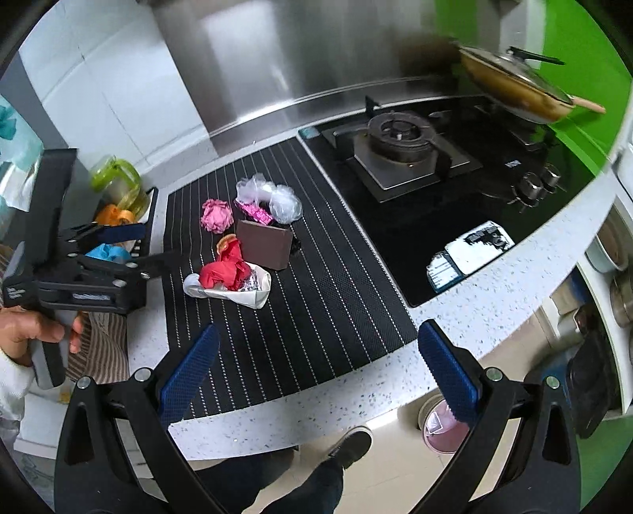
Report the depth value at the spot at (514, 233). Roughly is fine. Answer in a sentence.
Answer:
The camera's distance to the spot at (514, 233) comes out to 27 centimeters.
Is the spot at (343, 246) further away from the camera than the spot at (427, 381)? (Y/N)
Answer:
Y
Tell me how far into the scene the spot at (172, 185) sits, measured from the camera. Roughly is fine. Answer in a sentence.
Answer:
Judging by eye, the spot at (172, 185) is 47 centimeters from the camera.
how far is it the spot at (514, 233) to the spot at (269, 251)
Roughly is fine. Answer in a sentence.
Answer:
From the spot at (514, 233) to the spot at (269, 251) it is 35 centimeters.
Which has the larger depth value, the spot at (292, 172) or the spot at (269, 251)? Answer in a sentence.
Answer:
Comparing how far the spot at (292, 172) and the spot at (269, 251) are from the camera, the farther is the spot at (292, 172).
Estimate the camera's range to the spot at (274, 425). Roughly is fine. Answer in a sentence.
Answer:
Seen from the camera, the spot at (274, 425) lies at a depth of 21 centimeters.
